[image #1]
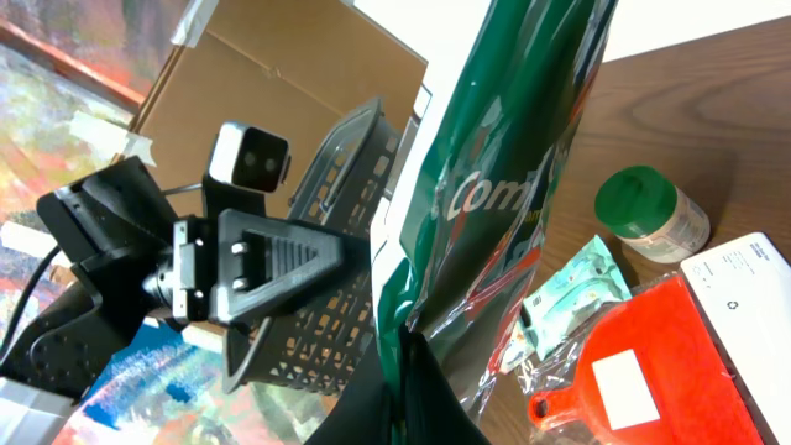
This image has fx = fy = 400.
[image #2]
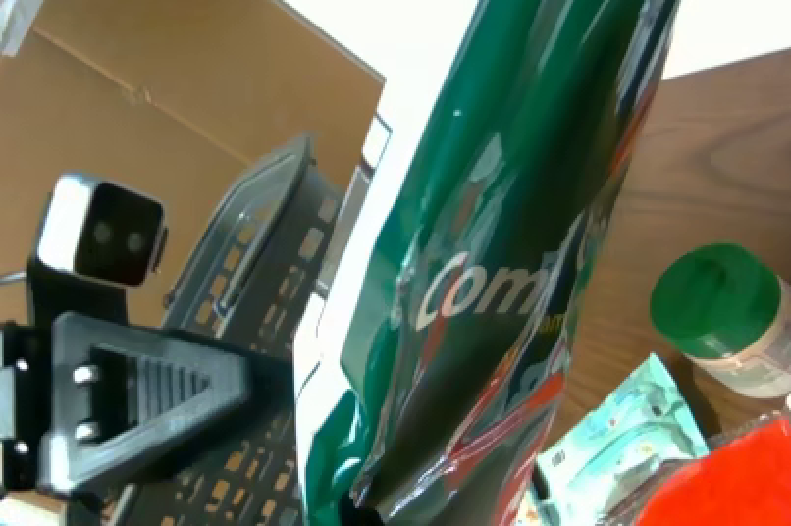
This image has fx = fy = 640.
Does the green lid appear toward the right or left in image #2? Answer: right
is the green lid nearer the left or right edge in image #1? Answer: right
